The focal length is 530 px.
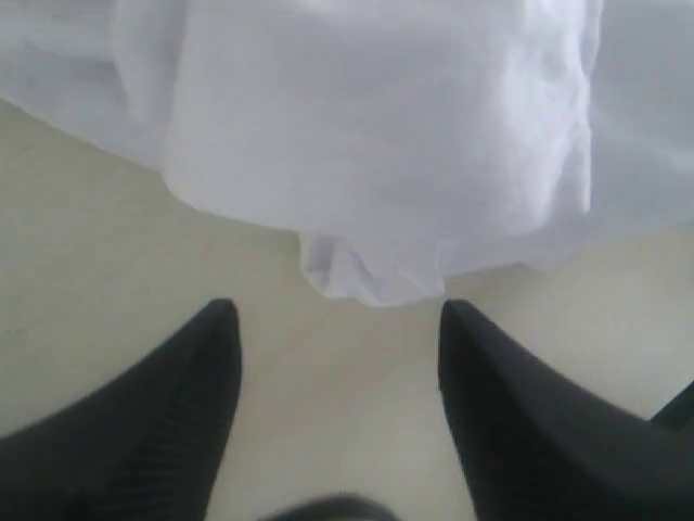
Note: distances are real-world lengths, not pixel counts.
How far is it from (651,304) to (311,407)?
0.231 meters

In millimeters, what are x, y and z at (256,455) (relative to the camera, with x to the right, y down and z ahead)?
(-43, 105, 258)

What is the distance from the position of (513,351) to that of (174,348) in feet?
0.212

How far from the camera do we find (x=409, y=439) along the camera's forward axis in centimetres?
29.4

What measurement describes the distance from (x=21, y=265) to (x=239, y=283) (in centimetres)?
8.1

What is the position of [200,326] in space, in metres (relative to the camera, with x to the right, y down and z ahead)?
(-0.030, 0.019, 0.112)

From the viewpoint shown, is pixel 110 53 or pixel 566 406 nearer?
pixel 566 406

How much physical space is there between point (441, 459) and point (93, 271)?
215mm

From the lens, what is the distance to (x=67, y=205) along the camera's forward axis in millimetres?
200

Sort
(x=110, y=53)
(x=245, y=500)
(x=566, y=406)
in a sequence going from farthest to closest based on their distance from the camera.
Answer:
1. (x=245, y=500)
2. (x=110, y=53)
3. (x=566, y=406)

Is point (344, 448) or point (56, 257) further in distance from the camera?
point (344, 448)

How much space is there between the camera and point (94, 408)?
0.081m

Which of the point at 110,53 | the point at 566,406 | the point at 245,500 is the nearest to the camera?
the point at 566,406

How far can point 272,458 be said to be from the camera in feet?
0.861

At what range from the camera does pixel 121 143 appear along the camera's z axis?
20.2cm

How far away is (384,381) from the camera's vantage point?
0.910ft

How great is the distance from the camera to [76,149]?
197mm

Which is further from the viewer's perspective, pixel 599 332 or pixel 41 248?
pixel 599 332

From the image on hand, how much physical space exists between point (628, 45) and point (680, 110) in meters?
0.055

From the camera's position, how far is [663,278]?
343 millimetres

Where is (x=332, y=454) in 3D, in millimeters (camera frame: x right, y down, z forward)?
(-7, 112, 276)

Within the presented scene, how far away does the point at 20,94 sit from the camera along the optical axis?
7.27 inches

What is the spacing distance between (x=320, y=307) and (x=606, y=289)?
18.5cm
